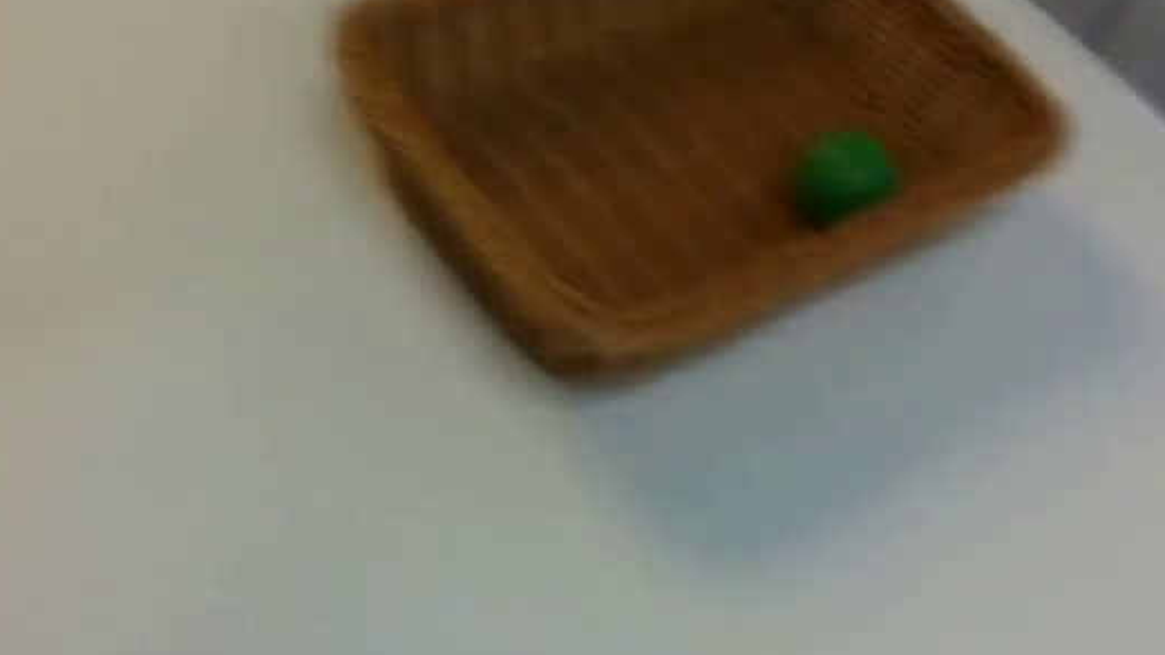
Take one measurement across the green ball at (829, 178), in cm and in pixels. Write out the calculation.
Real span ≈ 4.2 cm
Edge pixels: (796, 194), (888, 152)
Span in pixels = √((888 - 796)² + (194 - 152)²) = 101 px
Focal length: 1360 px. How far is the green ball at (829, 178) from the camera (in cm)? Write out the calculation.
Depth = focal length · real span / span in pixels = 1360 · 4.2 / 101 = 56.6 cm
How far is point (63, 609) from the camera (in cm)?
47.6
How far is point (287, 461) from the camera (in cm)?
52.4
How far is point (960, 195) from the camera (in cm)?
57.6
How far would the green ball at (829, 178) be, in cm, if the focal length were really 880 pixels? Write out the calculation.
Depth = focal length · real span / span in pixels = 880 · 4.2 / 101 = 36.6 cm
